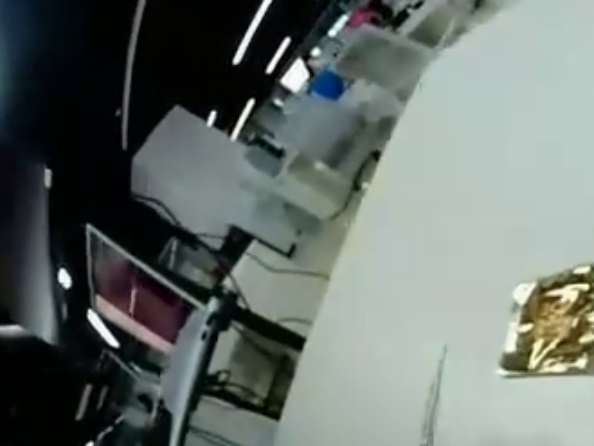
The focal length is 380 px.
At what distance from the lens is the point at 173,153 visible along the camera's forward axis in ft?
14.428

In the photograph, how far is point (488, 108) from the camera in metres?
0.401

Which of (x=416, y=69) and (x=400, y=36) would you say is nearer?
(x=400, y=36)

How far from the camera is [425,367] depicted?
0.805 ft

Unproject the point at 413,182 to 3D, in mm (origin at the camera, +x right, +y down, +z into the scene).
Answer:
(146, -54, 473)

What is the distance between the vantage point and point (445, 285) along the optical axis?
282 millimetres

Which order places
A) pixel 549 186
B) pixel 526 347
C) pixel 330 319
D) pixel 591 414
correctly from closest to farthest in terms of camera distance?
pixel 591 414 < pixel 526 347 < pixel 549 186 < pixel 330 319

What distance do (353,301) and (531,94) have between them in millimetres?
307

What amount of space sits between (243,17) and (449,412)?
534.5 cm

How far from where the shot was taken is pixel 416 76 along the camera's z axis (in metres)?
1.658

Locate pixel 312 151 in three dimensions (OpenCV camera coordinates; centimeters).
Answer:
(8.6, -48.2, 257.4)

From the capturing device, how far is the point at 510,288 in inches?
8.36

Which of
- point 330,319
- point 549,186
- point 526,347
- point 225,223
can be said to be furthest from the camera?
point 225,223

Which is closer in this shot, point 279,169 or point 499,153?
point 499,153

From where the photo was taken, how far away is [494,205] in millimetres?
281

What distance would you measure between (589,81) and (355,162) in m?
2.271

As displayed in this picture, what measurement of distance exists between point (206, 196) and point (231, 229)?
48.6 cm

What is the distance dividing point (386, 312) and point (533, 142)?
0.208 meters

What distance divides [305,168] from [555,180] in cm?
307.0

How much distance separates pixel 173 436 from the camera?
0.442 m

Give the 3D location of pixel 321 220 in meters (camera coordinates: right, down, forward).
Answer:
(0.259, -0.027, 4.094)

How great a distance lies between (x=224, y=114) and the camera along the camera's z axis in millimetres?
5250

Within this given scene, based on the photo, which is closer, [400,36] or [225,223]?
[400,36]
